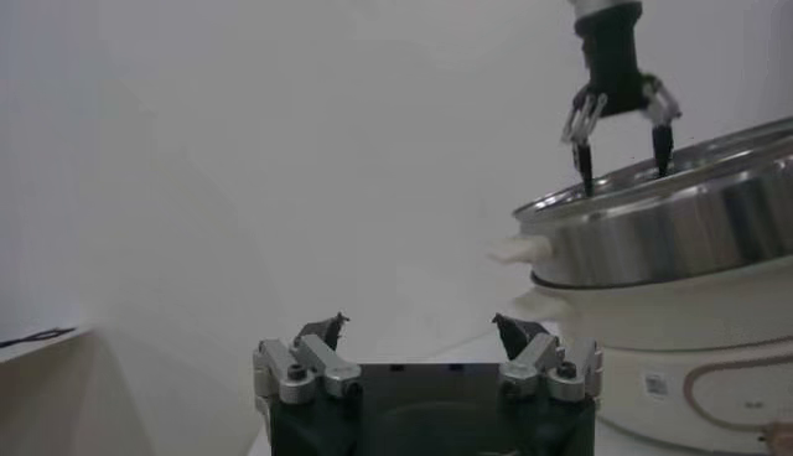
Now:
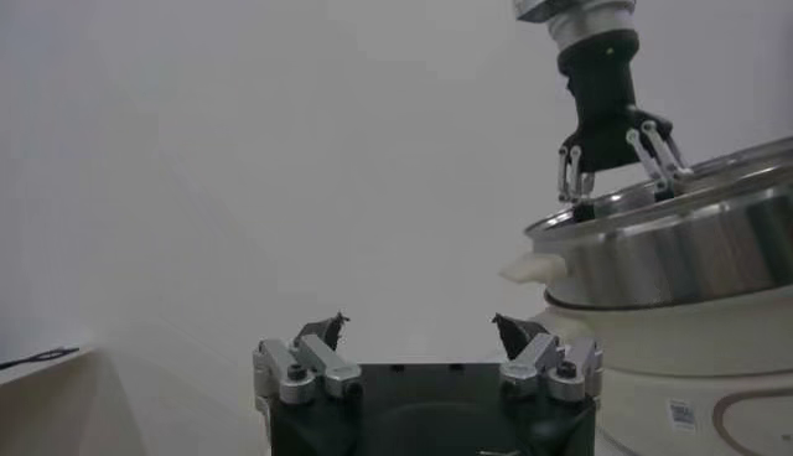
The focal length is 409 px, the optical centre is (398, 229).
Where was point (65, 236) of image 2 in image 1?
[58, 217]
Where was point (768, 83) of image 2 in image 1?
[759, 69]
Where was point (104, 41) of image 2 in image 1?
[93, 19]
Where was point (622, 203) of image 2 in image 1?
[607, 187]
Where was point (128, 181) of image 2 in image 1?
[121, 163]
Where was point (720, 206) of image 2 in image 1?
[698, 188]
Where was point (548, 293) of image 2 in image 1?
[533, 273]
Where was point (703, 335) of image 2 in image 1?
[678, 311]
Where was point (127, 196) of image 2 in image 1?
[120, 178]
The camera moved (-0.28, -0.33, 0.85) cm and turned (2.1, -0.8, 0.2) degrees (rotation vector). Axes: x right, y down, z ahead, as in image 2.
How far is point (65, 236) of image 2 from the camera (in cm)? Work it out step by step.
Match in image 1: (58, 217)
Lens distortion: small
Without the rotation = (58, 217) rotated by (-2.1, 0.8, -0.2) degrees = (68, 233)
Shift in x = 68 − 65 = 3 px, too small to triangulate
Depth by eye ≈ 62.7 cm
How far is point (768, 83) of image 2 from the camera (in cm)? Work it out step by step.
Match in image 1: (759, 69)
Lens distortion: small
Without the rotation = (759, 69) rotated by (-2.1, 0.8, -0.2) degrees = (764, 83)
Shift in x = 764 − 768 = -4 px, too small to triangulate
Depth by eye ≈ 77.1 cm
